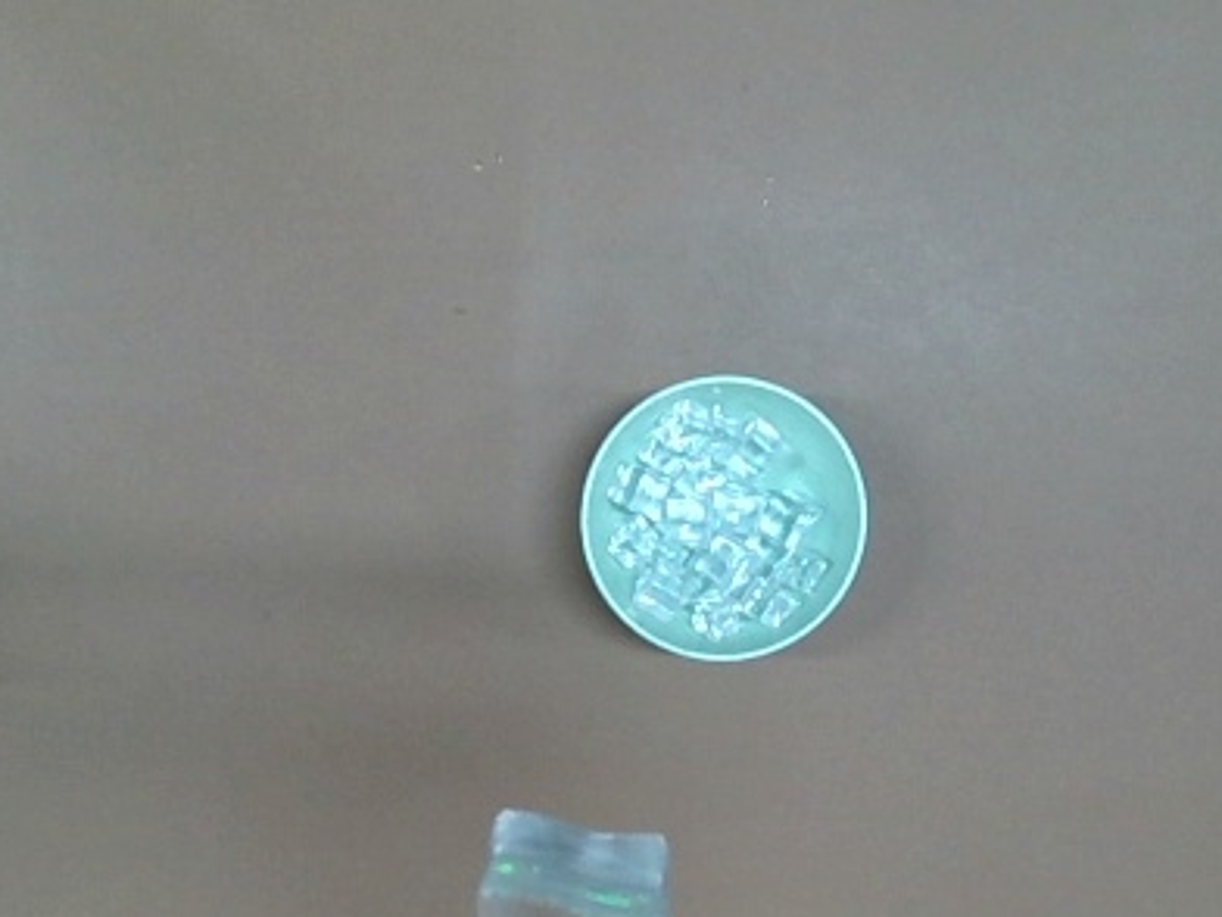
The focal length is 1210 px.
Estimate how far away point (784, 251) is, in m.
0.60
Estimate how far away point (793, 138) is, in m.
0.59
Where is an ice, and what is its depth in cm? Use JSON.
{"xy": [575, 899], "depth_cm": 15.2}
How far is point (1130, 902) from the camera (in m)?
0.65
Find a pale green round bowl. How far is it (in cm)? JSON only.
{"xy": [815, 472], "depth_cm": 59.2}
